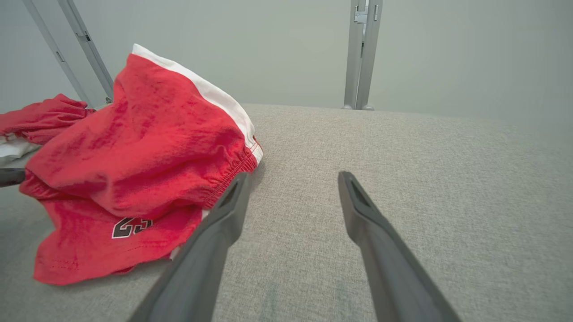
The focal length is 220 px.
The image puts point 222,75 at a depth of 0.780 meters.
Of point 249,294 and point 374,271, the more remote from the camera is point 249,294.
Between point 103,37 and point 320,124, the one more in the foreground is point 320,124.
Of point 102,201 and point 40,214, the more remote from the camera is point 40,214.
